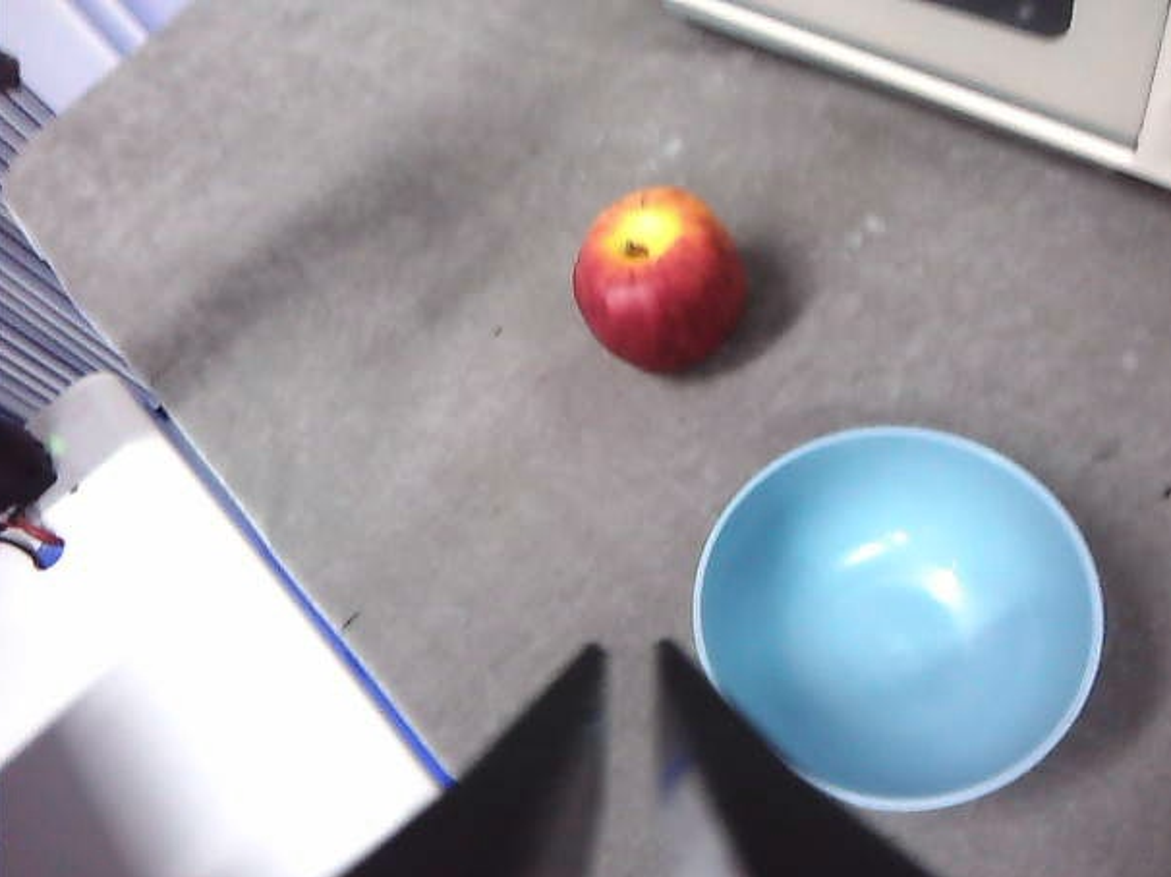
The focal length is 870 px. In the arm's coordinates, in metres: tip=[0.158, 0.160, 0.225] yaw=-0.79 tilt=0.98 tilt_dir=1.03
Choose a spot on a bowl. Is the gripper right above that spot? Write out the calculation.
Bowl: pixel (897, 597)
Going straight down, the gripper lands at: (833, 871)
Offset right in the image ≈ 0.035 m
Offset up in the image ≈ 0.089 m
Image right, in the arm's axes = (cos(yaw), sin(yaw)) = (cos(-0.79), sin(-0.79)) = (0.704, -0.710)
Image up, in the arm's axes = (-sin(yaw), cos(yaw)) = (0.710, 0.704)
Move = offset right × image right + offset up × image up = 0.035 × (0.704, -0.710) + 0.089 × (0.710, 0.704) = (0.088, 0.038) m
New position = tip + move = (0.158, 0.160) + (0.088, 0.038) = (0.246, 0.198) m
Length of the move = √(0.088² + 0.038²) = 0.096 m
Lined up (within 0.02 m)? 0.096 ≥ 0.02, so no
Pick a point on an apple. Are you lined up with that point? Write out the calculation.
Apple: pixel (657, 269)
Going straight down, the gripper lands at: (833, 871)
Offset right in the image ≈ -0.036 m
Offset up in the image ≈ 0.213 m
Image right, in the arm's axes = (cos(yaw), sin(yaw)) = (cos(-0.79), sin(-0.79)) = (0.704, -0.710)
Image up, in the arm's axes = (-sin(yaw), cos(yaw)) = (0.710, 0.704)
Move = offset right × image right + offset up × image up = -0.036 × (0.704, -0.710) + 0.213 × (0.710, 0.704) = (0.126, 0.176) m
New position = tip + move = (0.158, 0.160) + (0.126, 0.176) = (0.284, 0.336) m
Length of the move = √(0.126² + 0.176²) = 0.216 m
Lined up (within 0.02 m)? 0.216 ≥ 0.02, so no
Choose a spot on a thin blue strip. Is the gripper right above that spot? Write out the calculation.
Thin blue strip: pixel (190, 452)
Going straight down, the gripper lands at: (833, 871)
Offset right in the image ≈ -0.321 m
Offset up in the image ≈ 0.216 m
Image right, in the arm's axes = (cos(yaw), sin(yaw)) = (cos(-0.79), sin(-0.79)) = (0.704, -0.710)
Image up, in the arm's axes = (-sin(yaw), cos(yaw)) = (0.710, 0.704)
Move = offset right × image right + offset up × image up = -0.321 × (0.704, -0.710) + 0.216 × (0.710, 0.704) = (-0.073, 0.380) m
New position = tip + move = (0.158, 0.160) + (-0.073, 0.380) = (0.085, 0.540) m
Length of the move = √((-0.073)² + 0.380²) = 0.387 m
Lined up (within 0.02 m)? 0.387 ≥ 0.02, so no
